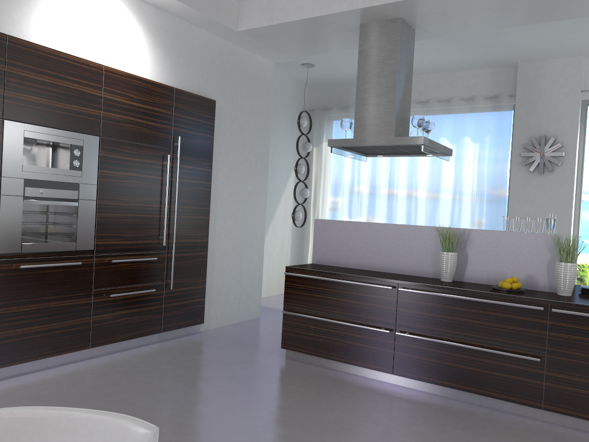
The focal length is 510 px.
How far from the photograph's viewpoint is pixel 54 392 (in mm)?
3583

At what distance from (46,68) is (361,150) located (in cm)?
300

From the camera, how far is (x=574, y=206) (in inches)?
258

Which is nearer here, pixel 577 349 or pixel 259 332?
pixel 577 349

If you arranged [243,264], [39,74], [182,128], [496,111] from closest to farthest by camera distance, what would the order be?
1. [39,74]
2. [182,128]
3. [243,264]
4. [496,111]

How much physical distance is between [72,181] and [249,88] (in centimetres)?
261

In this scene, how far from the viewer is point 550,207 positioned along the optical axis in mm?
6519

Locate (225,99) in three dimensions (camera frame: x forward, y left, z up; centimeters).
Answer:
(567, 77, 135)

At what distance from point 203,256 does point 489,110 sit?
4436mm

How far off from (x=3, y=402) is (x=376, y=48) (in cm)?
417

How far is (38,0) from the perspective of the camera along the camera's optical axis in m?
3.85

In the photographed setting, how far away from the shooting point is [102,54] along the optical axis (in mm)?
4336

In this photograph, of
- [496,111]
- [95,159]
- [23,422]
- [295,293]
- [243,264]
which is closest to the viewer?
[23,422]

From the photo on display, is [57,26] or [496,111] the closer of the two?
[57,26]

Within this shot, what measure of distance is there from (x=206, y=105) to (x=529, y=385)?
391 centimetres

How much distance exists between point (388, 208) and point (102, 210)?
181 inches

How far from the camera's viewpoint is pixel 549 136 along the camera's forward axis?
6545mm

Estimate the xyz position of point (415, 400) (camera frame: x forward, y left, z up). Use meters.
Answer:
(3.82, -0.90, -1.34)

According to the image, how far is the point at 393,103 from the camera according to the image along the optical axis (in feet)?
15.5

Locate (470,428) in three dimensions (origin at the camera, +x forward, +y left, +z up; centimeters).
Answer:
(336, -116, -137)

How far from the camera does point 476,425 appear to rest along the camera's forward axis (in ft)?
11.2

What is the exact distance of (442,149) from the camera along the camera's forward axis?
199 inches

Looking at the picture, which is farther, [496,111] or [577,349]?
[496,111]
